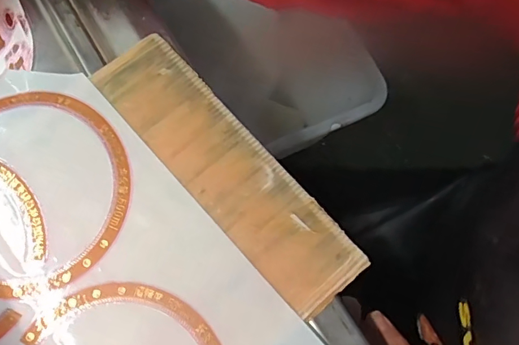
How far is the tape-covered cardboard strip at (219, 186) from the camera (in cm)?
30.9
